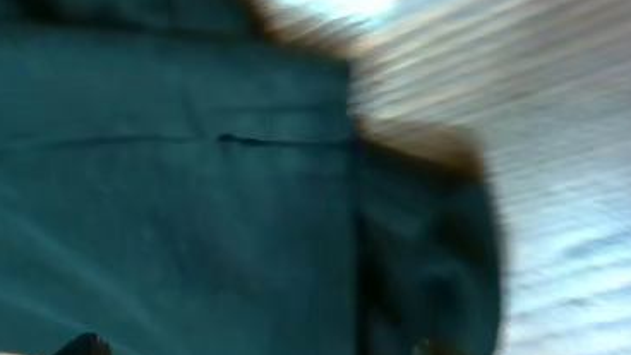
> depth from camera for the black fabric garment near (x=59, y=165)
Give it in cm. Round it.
20cm
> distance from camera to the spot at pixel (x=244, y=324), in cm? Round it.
20cm
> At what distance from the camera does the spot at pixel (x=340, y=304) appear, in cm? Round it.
19cm
